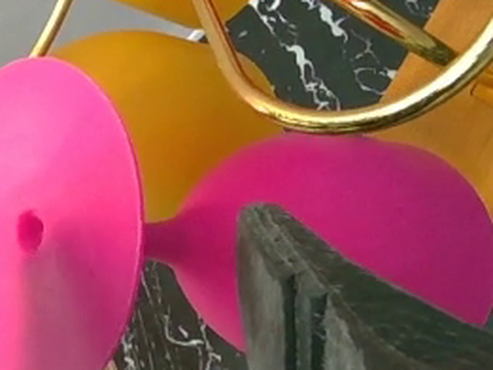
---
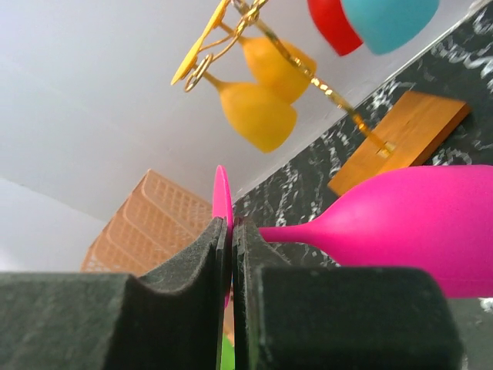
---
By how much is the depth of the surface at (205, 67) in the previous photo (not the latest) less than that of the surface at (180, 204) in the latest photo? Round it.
37cm
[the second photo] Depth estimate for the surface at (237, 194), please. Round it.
About 89cm
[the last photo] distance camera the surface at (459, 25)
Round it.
About 53cm
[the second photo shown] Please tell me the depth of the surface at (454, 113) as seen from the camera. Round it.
About 42cm
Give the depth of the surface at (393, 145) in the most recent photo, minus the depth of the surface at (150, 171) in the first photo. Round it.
21cm
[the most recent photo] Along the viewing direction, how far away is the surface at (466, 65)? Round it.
About 47cm
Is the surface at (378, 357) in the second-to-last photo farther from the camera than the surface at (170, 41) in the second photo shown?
No
